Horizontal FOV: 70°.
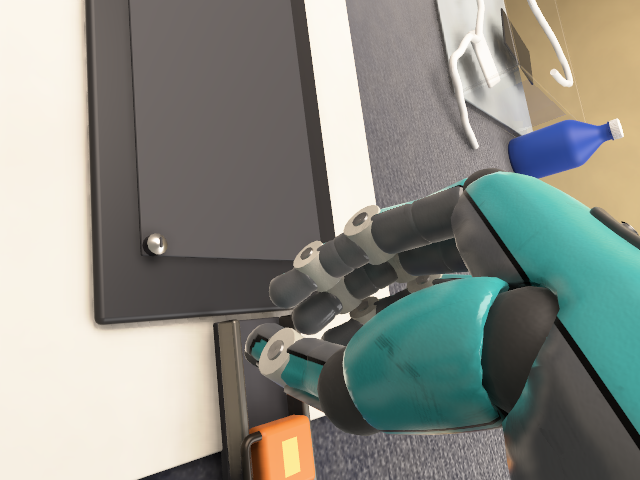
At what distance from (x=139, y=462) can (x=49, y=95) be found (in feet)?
0.859

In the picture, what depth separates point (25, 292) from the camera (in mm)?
282

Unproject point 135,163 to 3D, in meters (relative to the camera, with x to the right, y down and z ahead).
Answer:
(-0.141, -0.058, 0.346)

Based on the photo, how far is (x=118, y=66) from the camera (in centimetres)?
35.4

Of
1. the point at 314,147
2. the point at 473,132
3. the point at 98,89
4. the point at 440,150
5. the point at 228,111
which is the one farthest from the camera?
the point at 473,132

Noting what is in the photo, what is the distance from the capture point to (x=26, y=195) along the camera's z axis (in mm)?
295

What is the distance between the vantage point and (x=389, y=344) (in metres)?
0.063

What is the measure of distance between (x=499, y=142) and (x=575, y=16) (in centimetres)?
143.4

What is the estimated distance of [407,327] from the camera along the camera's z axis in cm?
6.2

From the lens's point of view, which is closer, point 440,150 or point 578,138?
point 440,150

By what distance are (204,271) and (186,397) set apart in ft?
0.320

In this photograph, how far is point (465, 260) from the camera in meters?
0.072

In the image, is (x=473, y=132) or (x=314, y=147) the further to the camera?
(x=473, y=132)

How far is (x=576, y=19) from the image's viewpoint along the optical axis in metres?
2.016

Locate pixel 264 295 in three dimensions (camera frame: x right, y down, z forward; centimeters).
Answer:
(-5.0, 5.0, 41.1)

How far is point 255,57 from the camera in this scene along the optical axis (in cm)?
46.7

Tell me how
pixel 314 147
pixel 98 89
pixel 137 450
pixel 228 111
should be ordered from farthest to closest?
pixel 314 147, pixel 228 111, pixel 98 89, pixel 137 450

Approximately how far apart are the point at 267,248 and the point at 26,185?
195mm

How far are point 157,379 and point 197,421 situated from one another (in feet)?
0.155

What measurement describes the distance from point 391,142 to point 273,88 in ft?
0.838

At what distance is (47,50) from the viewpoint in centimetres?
32.5

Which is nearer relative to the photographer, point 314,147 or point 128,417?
point 128,417

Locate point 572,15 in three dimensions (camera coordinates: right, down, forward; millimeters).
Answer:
(1126, -1001, 2028)
